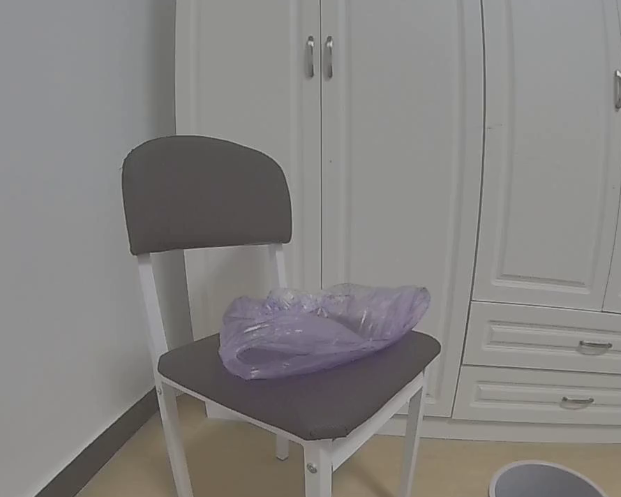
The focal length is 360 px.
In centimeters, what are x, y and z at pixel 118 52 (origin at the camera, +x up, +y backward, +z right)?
(64.1, -103.6, -57.4)

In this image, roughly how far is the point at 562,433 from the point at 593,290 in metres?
0.466

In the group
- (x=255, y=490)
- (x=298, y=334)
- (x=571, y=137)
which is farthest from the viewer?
(x=571, y=137)

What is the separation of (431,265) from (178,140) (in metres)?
0.654

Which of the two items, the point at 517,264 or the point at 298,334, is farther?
the point at 517,264

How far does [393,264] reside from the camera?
3.084 ft

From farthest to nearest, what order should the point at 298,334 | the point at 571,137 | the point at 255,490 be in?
the point at 571,137 > the point at 255,490 > the point at 298,334

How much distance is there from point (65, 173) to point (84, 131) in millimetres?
141

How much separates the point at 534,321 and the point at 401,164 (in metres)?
0.544

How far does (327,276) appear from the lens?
970mm

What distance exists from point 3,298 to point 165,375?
450 mm

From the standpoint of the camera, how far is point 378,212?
934mm

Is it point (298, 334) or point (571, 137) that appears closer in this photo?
point (298, 334)

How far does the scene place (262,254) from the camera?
0.995 meters

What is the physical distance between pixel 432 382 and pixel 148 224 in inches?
32.71

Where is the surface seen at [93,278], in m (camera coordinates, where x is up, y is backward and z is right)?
(-0.054, -0.928, -0.604)

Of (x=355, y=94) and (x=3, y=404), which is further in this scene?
(x=355, y=94)

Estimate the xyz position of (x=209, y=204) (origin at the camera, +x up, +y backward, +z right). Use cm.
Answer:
(8.4, -66.9, -18.3)

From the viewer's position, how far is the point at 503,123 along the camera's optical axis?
0.858 m

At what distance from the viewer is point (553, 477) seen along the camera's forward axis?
49.4 cm

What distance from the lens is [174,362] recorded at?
54.0 centimetres

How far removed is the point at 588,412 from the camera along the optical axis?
0.865m

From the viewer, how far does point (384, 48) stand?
890mm
